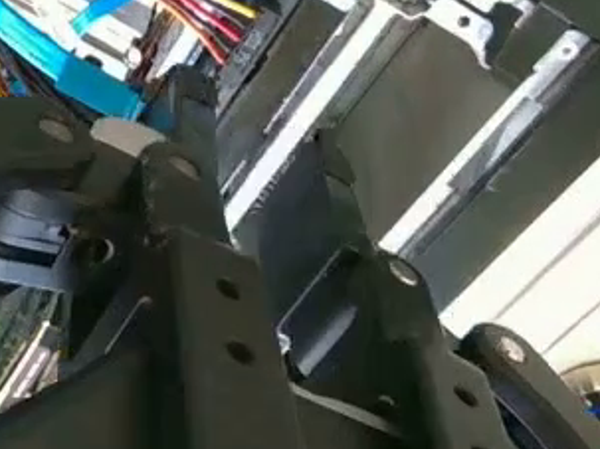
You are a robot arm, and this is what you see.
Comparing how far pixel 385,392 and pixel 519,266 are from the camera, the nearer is pixel 385,392.
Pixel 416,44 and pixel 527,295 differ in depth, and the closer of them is pixel 416,44.
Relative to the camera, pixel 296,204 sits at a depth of 15.1 cm.
